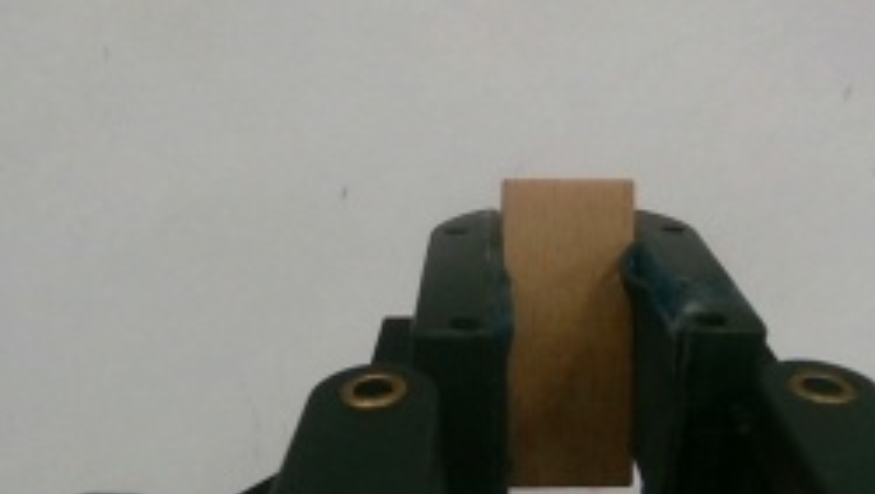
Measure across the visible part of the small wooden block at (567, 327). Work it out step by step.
Real size ≈ 4.0 cm
Edge pixels: (567, 180), (567, 485)
Size in the image = 485 - 180 = 305 px
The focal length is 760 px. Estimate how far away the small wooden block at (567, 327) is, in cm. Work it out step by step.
Distance from the camera = focal length × real size / size in the image = 760 × 4.0 / 305 = 10.0 cm
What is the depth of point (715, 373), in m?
0.08
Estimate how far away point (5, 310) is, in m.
0.23
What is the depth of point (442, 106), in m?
0.25
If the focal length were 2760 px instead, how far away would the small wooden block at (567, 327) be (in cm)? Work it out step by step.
Distance from the camera = focal length × real size / size in the image = 2760 × 4.0 / 305 = 36.2 cm
